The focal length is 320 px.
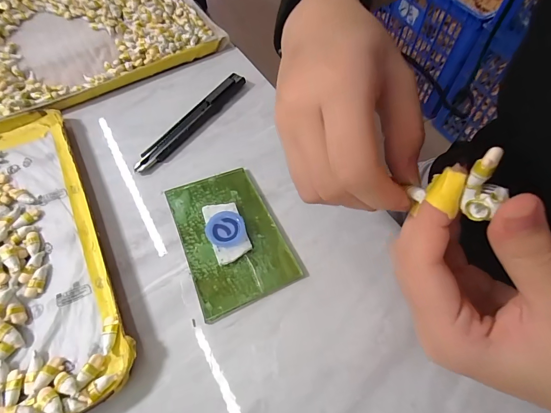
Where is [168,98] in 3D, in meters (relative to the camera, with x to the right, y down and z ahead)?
(-0.101, -0.103, 0.308)

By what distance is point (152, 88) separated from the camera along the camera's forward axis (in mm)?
315

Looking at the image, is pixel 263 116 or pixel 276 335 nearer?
pixel 276 335

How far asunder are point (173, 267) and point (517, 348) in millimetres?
194

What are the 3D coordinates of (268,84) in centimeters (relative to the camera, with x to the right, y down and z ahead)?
(-0.7, -12.1, 31.8)

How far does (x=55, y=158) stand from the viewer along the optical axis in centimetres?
26.8

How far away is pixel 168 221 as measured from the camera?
0.793 ft

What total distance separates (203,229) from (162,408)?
11.0cm

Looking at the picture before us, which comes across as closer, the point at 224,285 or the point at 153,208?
the point at 224,285

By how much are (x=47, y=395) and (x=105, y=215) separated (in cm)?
11.7

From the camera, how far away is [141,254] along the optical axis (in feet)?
0.75

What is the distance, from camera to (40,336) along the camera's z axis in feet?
0.65

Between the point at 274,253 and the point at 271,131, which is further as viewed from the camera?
the point at 271,131

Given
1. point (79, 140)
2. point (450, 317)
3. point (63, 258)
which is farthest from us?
point (79, 140)

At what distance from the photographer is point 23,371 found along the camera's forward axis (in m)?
0.19

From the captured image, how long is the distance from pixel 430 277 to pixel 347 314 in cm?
8.8

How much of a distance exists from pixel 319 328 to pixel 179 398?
0.295 feet

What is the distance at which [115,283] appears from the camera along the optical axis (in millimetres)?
217

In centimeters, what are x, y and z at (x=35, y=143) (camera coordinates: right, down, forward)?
(-20.2, -5.3, 27.6)

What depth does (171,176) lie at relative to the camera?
0.26 metres

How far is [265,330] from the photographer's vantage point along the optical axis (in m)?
0.20

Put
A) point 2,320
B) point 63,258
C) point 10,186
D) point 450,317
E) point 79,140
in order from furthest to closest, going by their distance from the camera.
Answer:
point 79,140, point 10,186, point 63,258, point 2,320, point 450,317

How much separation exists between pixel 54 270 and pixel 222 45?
0.860 feet
